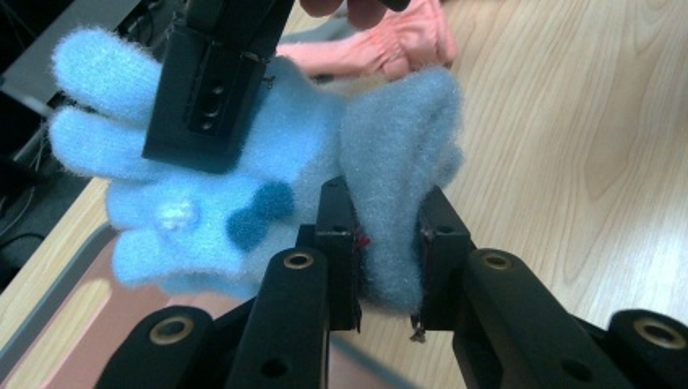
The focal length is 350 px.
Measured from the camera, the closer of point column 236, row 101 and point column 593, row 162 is point column 236, row 101.
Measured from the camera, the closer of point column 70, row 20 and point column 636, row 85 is point column 636, row 85.
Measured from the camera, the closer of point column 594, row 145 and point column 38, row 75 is point column 594, row 145.
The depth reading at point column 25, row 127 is 56.3 in.
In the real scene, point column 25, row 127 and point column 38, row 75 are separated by 9.6 in, point to point.
